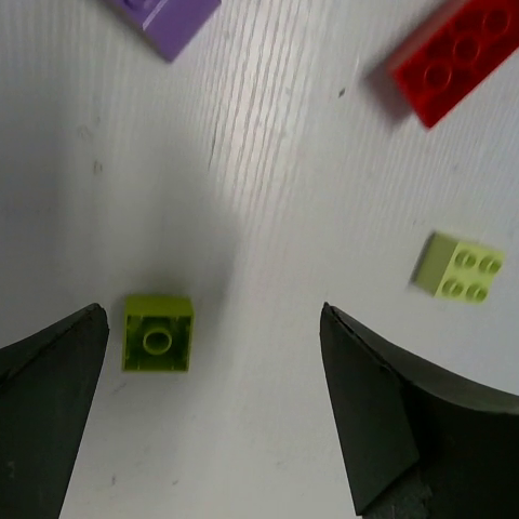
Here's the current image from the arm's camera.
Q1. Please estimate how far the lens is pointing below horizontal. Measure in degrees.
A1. roughly 65 deg

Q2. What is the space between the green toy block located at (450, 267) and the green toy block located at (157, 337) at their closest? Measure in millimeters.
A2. roughly 125 millimeters

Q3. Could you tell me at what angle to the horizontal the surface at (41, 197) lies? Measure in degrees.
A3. roughly 0 deg

